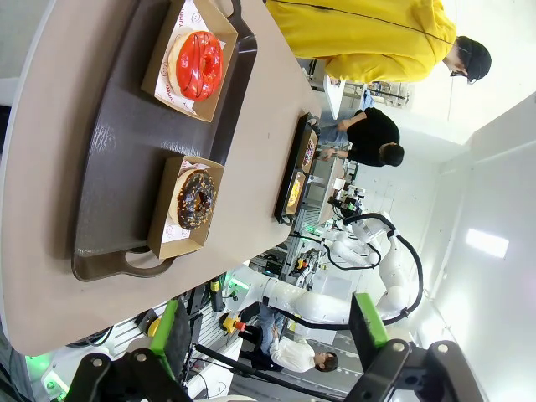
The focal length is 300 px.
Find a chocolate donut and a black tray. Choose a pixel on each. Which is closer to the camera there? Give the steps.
Chocolate donut: at (194, 193), depth ≈ 43.4 cm
Black tray: at (138, 131), depth ≈ 33.3 cm
Comparison: 33.3 < 43.4
Closer: black tray
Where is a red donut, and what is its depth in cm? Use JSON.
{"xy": [196, 54], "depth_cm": 33.0}
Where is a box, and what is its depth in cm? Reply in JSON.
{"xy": [155, 84], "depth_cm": 29.5}
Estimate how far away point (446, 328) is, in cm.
300.5
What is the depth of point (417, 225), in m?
4.865
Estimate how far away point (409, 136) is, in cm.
429.8
